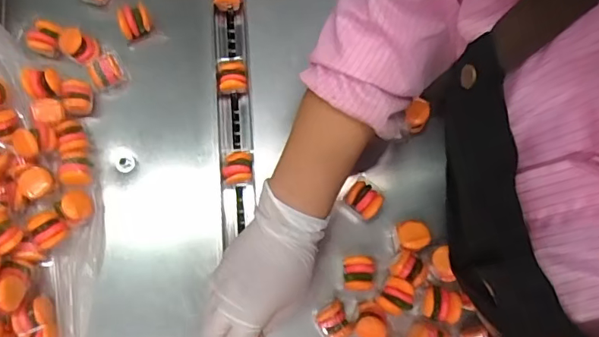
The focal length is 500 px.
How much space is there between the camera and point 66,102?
492mm

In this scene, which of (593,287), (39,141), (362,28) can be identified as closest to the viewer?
(593,287)

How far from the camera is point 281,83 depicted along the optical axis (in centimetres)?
116.0

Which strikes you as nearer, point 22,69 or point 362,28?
point 362,28

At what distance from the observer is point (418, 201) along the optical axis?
1.699ft

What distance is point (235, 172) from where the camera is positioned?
50.8 cm

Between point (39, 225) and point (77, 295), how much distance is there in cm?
7.9

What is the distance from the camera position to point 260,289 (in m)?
0.408

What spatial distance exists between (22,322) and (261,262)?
228 mm

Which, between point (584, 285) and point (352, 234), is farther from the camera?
point (352, 234)

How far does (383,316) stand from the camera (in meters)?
0.475

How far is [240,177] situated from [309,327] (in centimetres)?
16.5

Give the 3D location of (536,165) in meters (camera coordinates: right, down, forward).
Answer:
(0.132, -0.002, 0.281)

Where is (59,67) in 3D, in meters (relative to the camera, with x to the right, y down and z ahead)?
(-0.260, -0.110, 0.531)

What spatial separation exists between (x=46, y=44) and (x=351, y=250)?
1.250ft

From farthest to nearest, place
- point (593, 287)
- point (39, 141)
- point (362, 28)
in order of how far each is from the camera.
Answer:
point (39, 141)
point (362, 28)
point (593, 287)

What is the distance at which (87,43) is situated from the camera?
52.2 centimetres

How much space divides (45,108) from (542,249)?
17.96 inches

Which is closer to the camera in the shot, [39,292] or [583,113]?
[583,113]

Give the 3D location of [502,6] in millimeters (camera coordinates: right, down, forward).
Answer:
(120, -96, 296)

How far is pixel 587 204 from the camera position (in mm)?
256

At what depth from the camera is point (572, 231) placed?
10.12 inches

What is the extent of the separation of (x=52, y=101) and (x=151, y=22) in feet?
0.433
